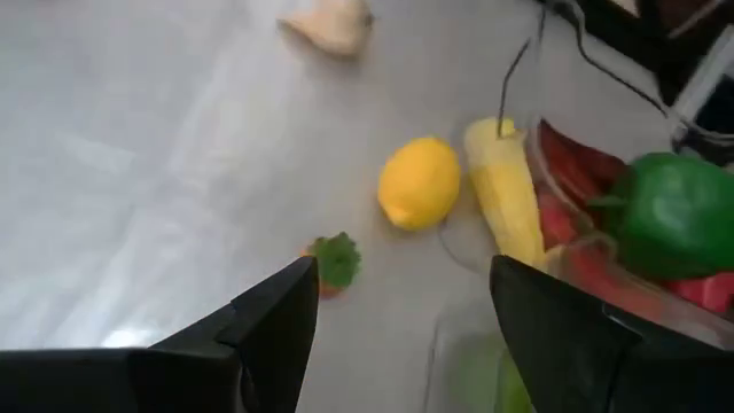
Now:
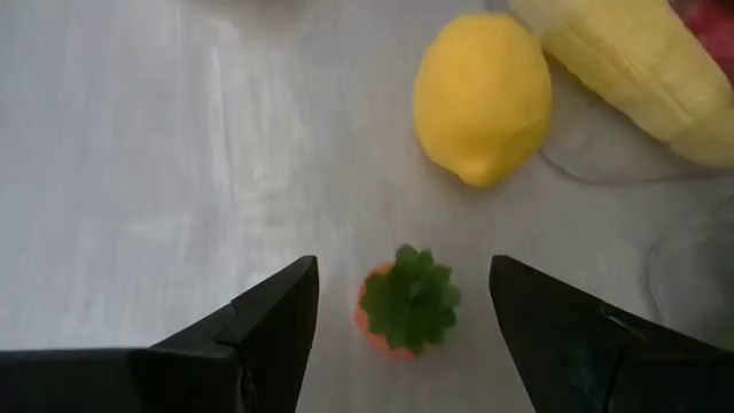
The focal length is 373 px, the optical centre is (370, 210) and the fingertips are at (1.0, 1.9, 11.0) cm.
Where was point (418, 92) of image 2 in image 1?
[387, 165]
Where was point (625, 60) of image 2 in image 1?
[501, 203]
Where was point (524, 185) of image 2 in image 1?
[422, 242]
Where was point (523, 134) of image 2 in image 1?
[430, 211]
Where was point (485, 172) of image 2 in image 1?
[402, 221]
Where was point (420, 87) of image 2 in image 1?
[389, 163]
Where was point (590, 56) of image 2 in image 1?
[486, 193]
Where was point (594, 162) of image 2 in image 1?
[463, 248]
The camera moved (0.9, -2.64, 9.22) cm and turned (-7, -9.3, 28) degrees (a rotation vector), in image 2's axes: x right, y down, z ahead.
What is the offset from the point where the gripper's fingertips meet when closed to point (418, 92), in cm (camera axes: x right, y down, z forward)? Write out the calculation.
In image 1: (387, 165)
Lens distortion: small
With the camera's turn undone = (387, 165) rotated by (7, 9.3, -28) degrees = (412, 101)
Parallax in y = 101 − 92 = 9 px, too small to triangulate
Estimated depth ≈ 13.5 cm
Right of the camera = (x − centre x) × depth / focal length = (418 − 370) × 13.5 / 373 = 1.7 cm
Down from the camera = (y − centre y) × depth / focal length = (92 − 210) × 13.5 / 373 = -4.3 cm
From the fingertips = (right, down, depth) − fingertips = (1.7, -4.3, 13.5) − (1.0, 1.9, 11.0) = (0.7, -6.2, 2.5) cm
Between the fingers? no
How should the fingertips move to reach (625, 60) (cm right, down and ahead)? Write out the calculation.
In image 1: (501, 203)
Lens distortion: small
With the camera's turn undone = (501, 203) rotated by (7, 9.3, -28) degrees = (542, 74)
Parallax in x = 542 − 625 = -83 px
Pixels from centre = 542 − 370 = 172 px
Depth = (focal length × move right − pixels from centre × move ahead) / parallax = (373 × 0.9 − 172 × 9.22) / (-83) = (335.7 − 1585.84) / (-83) = -1250.14 / (-83) = 15.1 cm
Right of the camera ≈ 10.5 cm
Down from the camera ≈ -6.2 cm
From the fingertips = (right, down, depth) − fingertips = (10.5, -6.2, 15.1) − (1.0, 1.9, 11.0) = (9.5, -8.1, 4.1) cm
Between the fingers? no
